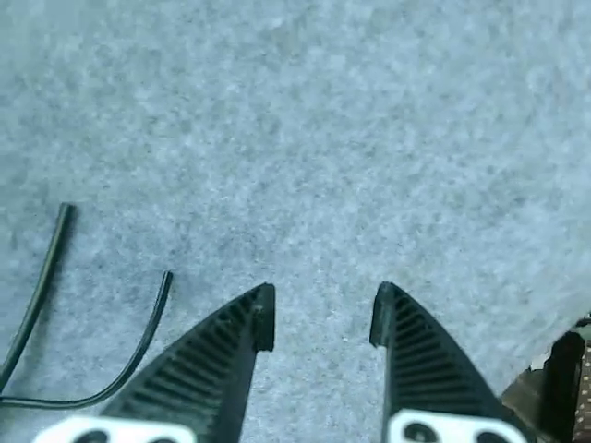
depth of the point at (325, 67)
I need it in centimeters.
18.0 cm, roughly.
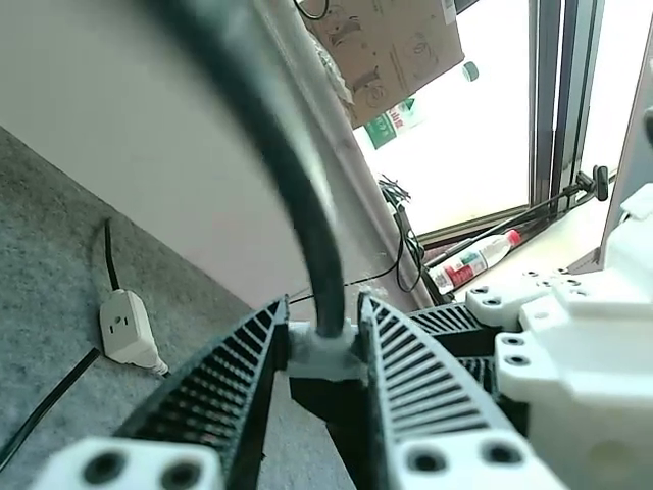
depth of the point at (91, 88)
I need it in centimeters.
41.9 cm, roughly.
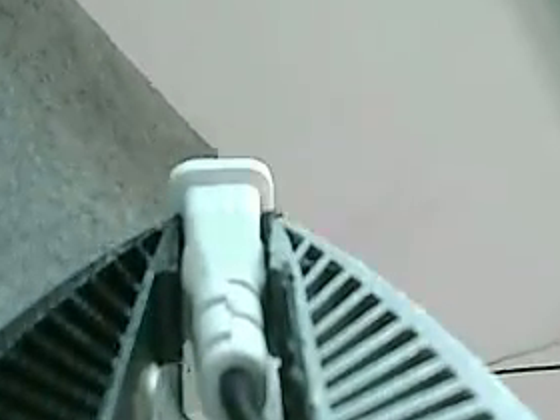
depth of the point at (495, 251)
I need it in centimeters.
66.1 cm, roughly.
